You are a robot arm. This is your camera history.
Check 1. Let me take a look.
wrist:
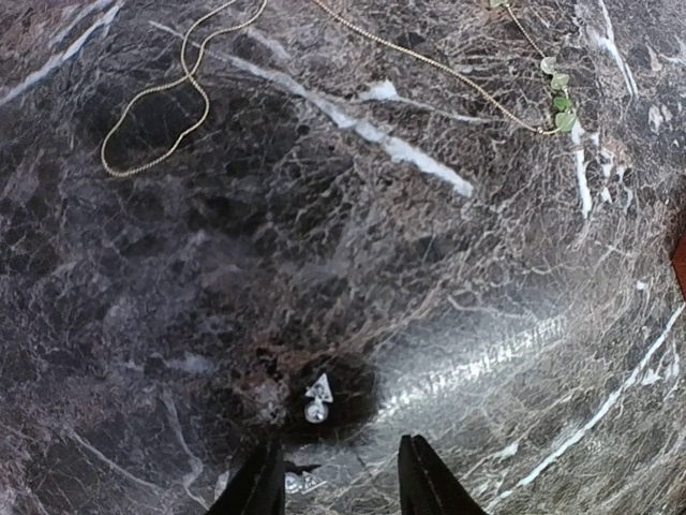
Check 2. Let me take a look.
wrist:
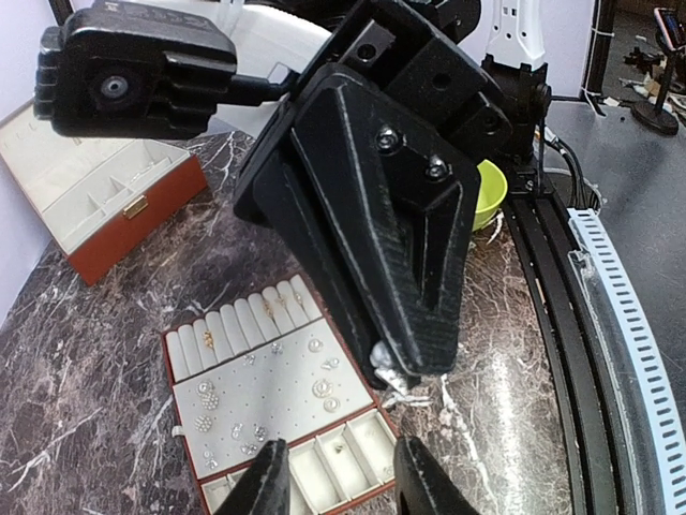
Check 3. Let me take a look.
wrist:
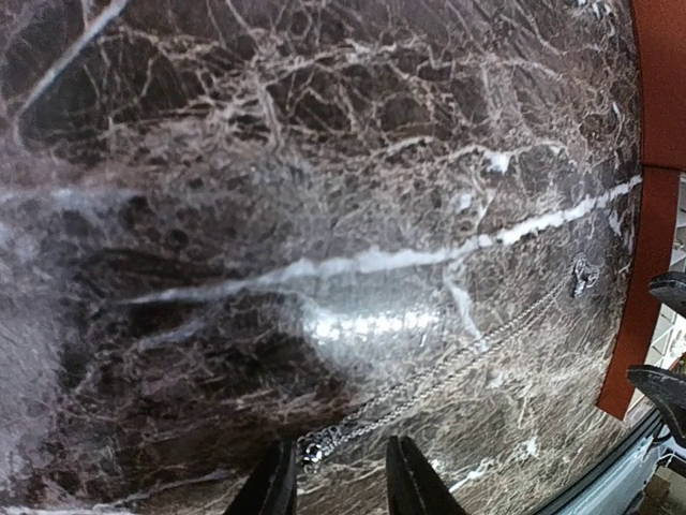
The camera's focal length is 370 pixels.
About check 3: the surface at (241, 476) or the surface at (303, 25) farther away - the surface at (241, 476)
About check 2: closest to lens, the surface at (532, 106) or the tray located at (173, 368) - the tray located at (173, 368)
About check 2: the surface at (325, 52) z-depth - 104 millimeters
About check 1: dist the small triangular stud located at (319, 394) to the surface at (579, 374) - 107 millimeters
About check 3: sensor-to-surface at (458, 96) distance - 92 millimeters
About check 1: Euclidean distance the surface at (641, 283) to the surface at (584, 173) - 63 millimeters
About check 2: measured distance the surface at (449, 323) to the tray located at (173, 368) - 286 millimeters
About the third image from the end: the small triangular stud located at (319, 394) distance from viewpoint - 107 millimeters
